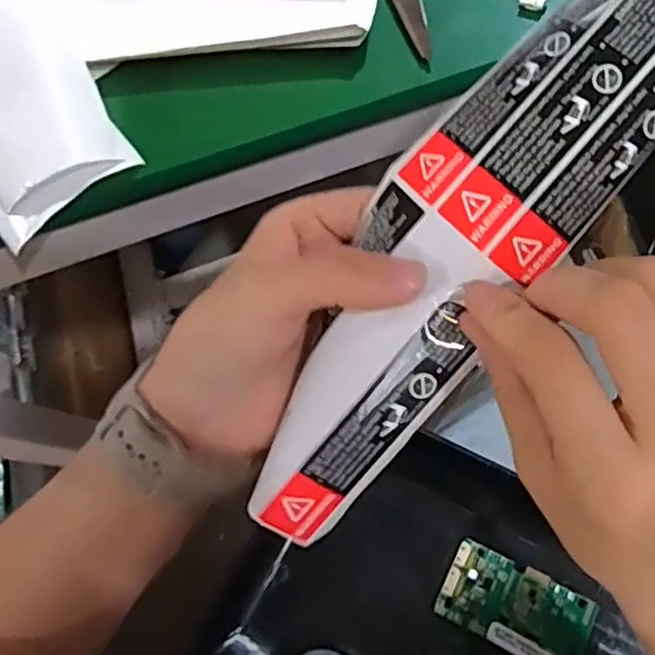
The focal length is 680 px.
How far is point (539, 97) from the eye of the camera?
8.48 inches

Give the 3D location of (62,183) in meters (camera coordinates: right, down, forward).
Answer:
(-0.122, -0.073, 0.357)

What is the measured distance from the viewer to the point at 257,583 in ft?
1.573

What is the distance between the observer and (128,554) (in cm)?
29.7

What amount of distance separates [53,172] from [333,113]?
0.137 m

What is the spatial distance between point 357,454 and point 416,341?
0.046 metres

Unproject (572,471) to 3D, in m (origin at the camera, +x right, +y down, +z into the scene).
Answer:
(0.070, 0.040, 0.186)

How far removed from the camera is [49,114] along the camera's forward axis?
36.6 cm

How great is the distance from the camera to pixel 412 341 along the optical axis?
238 millimetres

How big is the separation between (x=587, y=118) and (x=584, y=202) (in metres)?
0.028

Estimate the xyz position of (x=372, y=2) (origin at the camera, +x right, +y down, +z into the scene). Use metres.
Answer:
(0.027, -0.187, 0.370)

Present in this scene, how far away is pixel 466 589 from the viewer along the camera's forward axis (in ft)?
1.486

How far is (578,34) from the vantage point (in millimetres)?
211

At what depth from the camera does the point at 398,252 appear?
238 millimetres

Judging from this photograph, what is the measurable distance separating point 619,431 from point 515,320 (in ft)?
0.145

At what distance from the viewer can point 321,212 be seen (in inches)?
10.49
